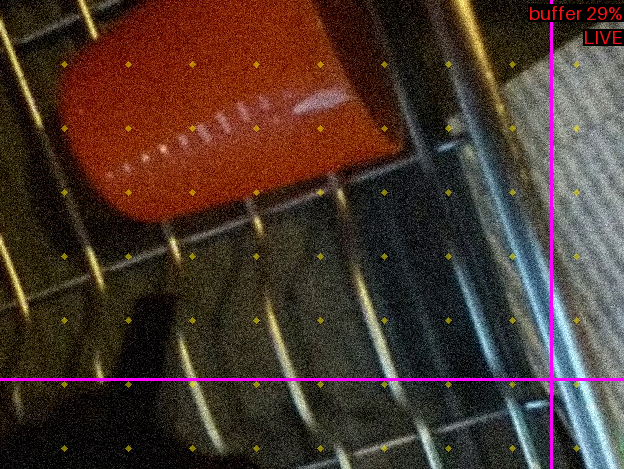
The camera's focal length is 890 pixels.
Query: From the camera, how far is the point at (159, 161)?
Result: 249 mm.
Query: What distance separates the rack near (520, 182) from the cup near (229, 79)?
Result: 81 mm.
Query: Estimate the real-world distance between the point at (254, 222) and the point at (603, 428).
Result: 131 mm.
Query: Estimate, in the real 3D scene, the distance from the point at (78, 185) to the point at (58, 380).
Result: 74 mm.
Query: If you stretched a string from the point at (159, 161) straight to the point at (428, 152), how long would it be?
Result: 97 mm.
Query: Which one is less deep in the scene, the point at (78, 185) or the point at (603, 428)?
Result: The point at (603, 428).
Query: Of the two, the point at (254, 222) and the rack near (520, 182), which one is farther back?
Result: The point at (254, 222).
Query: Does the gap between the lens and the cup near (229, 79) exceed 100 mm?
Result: Yep.
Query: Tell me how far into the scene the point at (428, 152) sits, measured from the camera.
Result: 301 mm.
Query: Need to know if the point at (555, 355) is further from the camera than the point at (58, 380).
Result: Nope.
